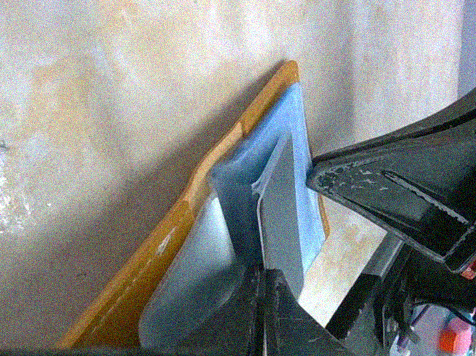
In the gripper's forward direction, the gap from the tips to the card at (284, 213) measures 3 centimetres.
